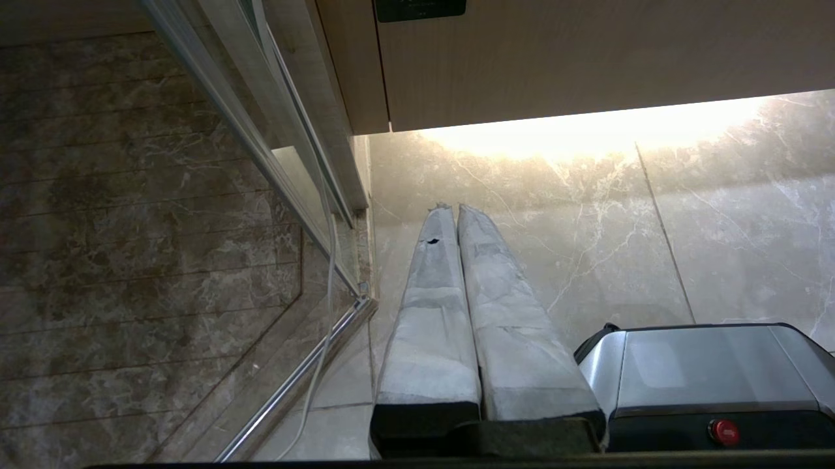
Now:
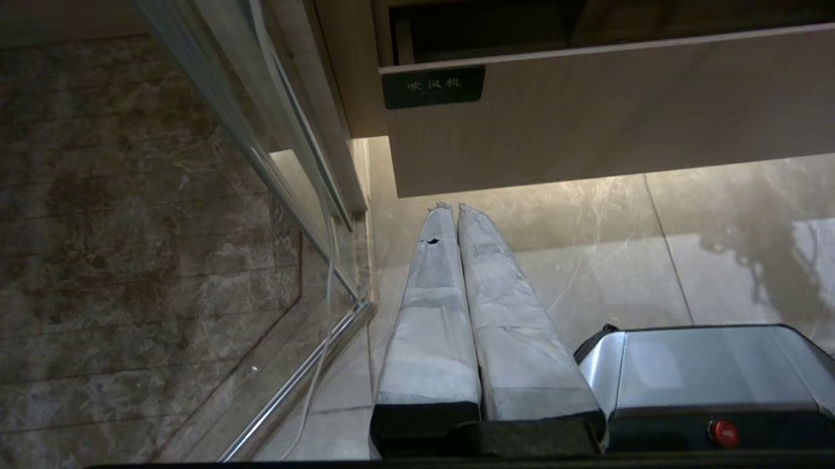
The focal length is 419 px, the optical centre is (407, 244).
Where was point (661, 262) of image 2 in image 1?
[662, 259]
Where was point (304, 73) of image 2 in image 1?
[305, 70]
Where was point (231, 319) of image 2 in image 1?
[233, 316]
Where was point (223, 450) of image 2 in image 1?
[224, 446]
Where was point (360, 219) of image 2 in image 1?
[361, 216]
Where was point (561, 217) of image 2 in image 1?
[563, 215]
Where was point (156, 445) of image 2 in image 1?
[157, 440]
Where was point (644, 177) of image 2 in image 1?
[645, 173]
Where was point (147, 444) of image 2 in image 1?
[148, 440]
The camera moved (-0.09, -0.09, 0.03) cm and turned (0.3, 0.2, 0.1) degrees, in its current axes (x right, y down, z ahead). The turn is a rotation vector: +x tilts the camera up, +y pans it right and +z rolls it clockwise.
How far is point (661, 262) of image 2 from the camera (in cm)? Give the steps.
Match in image 1: (662, 259)
Lens distortion: small
Corrected for the turn = (662, 259) rotated by (-0.3, -0.2, -0.1) degrees = (660, 261)
Parallax in x = 660 - 661 = -1 px, too small to triangulate
Estimated depth ≈ 74.3 cm
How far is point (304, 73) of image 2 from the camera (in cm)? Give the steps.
Match in image 1: (305, 70)
Lens distortion: small
Corrected for the turn = (305, 70) rotated by (-0.3, -0.2, -0.1) degrees = (303, 73)
Parallax in x = 303 - 304 = -1 px, too small to triangulate
Estimated depth ≈ 42.6 cm
